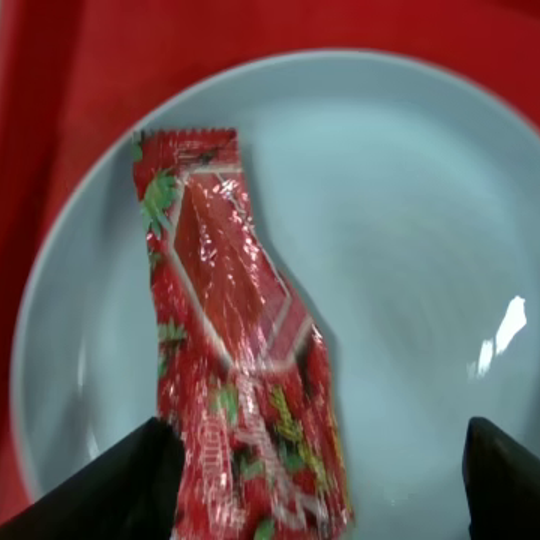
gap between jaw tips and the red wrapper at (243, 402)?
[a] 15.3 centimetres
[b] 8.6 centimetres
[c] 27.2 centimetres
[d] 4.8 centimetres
d

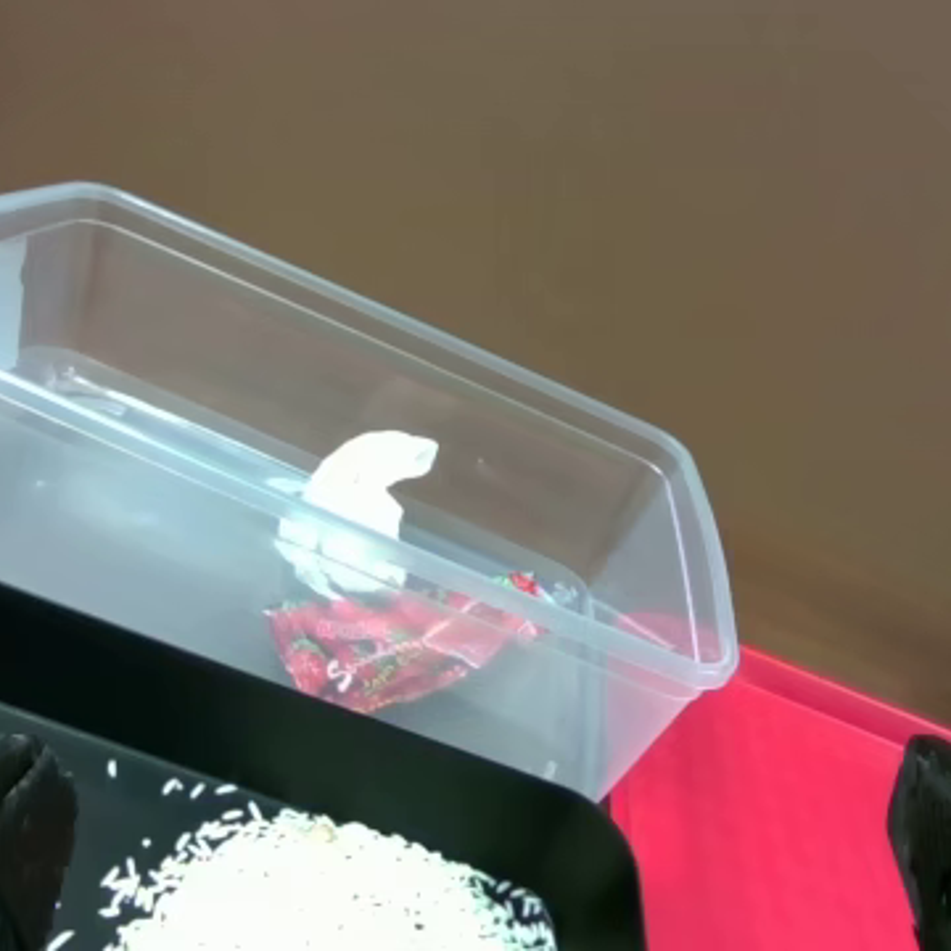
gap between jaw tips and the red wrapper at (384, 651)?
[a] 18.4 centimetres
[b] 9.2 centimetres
a

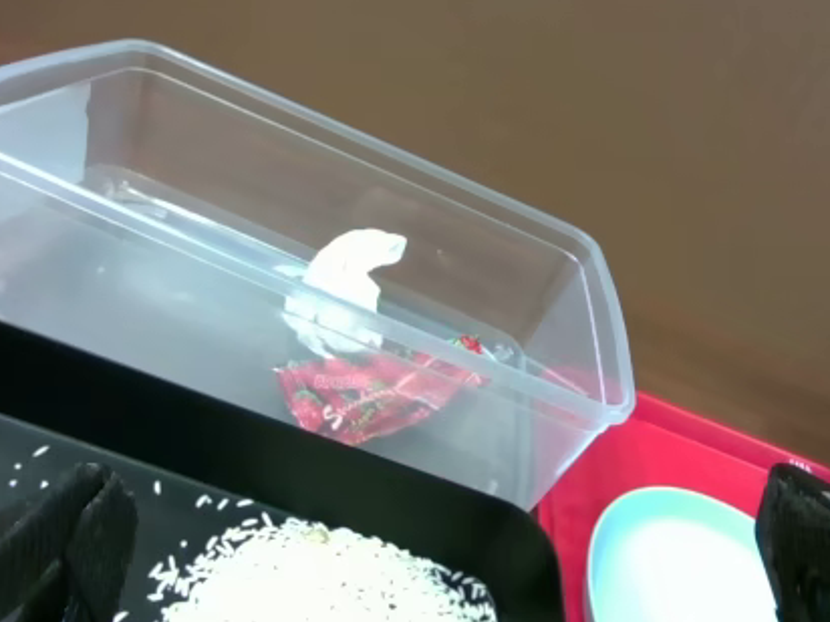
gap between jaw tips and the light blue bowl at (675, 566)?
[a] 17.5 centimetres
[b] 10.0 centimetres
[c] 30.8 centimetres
c

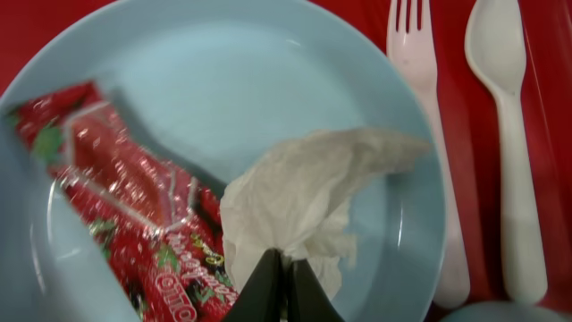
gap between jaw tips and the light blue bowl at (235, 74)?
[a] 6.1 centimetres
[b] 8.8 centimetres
b

